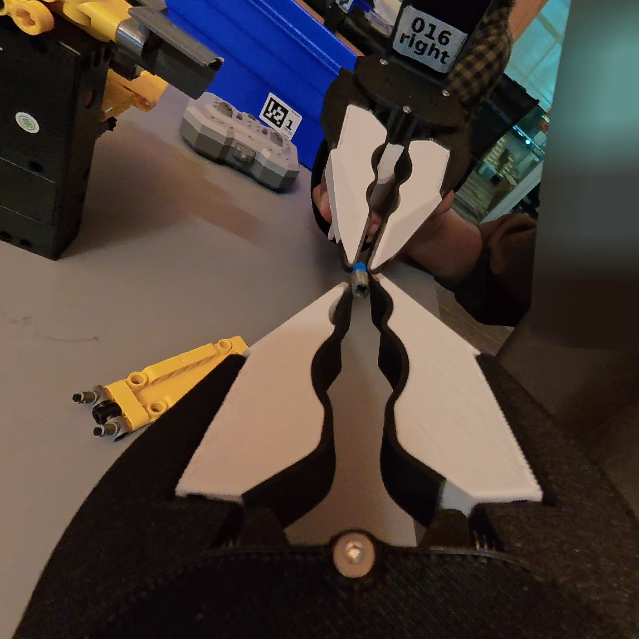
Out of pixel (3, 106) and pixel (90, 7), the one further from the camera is pixel (3, 106).
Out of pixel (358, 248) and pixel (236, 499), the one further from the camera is pixel (358, 248).
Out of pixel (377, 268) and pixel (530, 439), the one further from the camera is pixel (377, 268).
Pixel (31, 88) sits 6 inches from the camera.
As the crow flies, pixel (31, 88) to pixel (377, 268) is 6 inches.
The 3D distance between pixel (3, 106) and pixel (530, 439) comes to 8 inches.
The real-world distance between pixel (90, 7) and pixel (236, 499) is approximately 6 inches.
